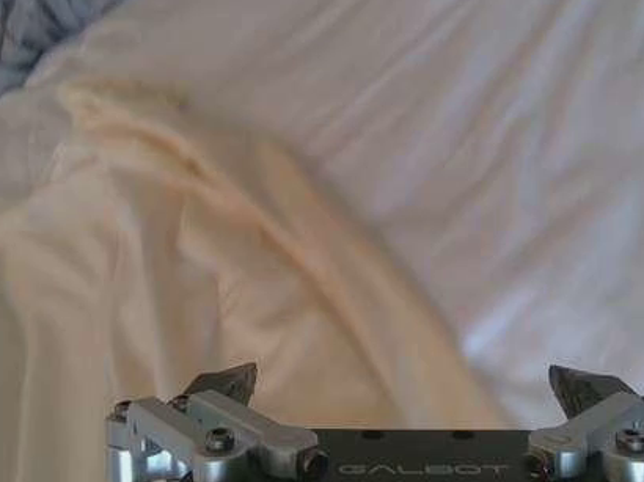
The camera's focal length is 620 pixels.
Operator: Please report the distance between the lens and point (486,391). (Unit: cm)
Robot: Somewhere near 29.5 centimetres.
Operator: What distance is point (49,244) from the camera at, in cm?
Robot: I'd say 60.4 centimetres.
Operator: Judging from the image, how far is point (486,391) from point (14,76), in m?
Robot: Close to 1.068 metres.
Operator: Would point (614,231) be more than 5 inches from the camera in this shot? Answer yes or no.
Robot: yes
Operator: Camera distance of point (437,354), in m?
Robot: It's 0.303 metres away.
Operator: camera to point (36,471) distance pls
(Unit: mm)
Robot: 418 millimetres.
